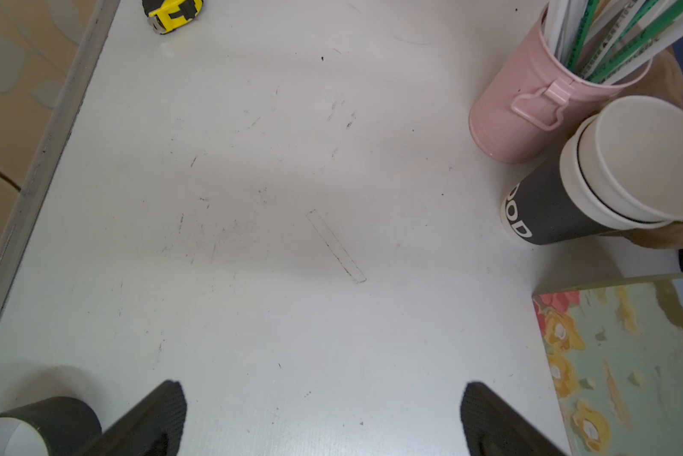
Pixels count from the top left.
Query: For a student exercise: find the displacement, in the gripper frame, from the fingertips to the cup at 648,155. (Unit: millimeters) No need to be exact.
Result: 236 mm to the right / 43 mm up / 148 mm forward.
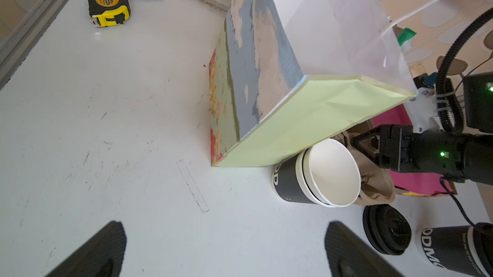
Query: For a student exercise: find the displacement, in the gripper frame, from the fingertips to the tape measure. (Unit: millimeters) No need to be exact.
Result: 217 mm to the left / 85 mm up / 364 mm forward.
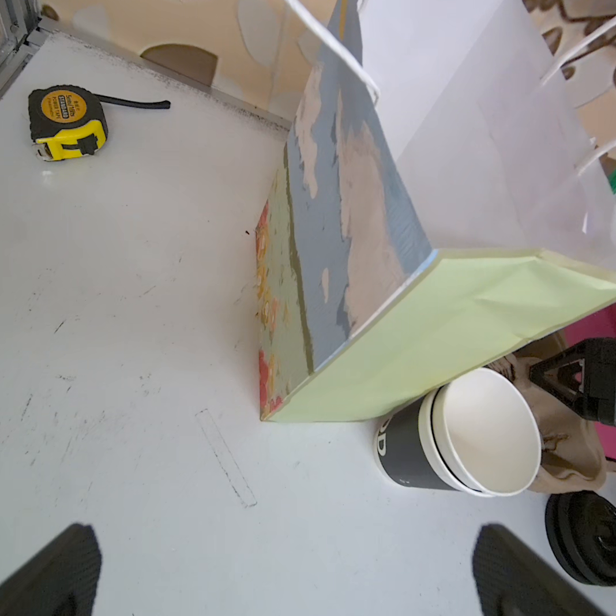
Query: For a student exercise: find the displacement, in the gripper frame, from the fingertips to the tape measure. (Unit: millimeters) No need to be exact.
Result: 216 mm to the left / 77 mm up / 358 mm forward.
